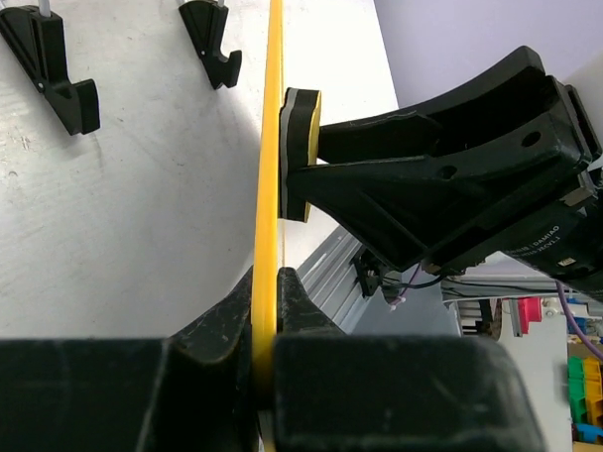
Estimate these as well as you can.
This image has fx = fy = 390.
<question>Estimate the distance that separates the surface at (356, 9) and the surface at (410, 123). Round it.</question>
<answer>Approx. 51 cm.</answer>
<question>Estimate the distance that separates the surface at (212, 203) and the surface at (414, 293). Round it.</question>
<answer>Approx. 52 cm.</answer>
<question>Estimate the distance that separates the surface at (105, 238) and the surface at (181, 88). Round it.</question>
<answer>Approx. 14 cm.</answer>
